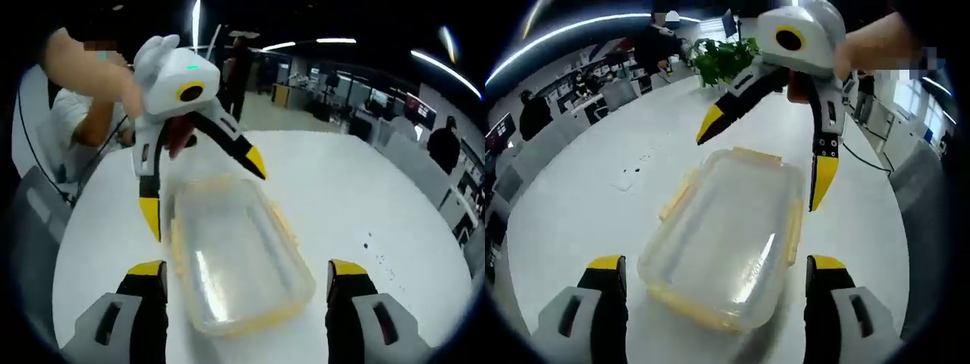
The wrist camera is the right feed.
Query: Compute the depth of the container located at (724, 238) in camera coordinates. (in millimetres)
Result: approx. 193 millimetres
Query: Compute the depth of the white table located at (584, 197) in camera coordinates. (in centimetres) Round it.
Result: approx. 25 centimetres
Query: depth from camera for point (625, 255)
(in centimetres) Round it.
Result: approx. 17 centimetres
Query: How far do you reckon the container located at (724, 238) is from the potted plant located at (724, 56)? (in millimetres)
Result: approx. 610 millimetres
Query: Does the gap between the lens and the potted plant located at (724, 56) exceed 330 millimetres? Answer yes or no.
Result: yes
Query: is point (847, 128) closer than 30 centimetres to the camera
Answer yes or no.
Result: no
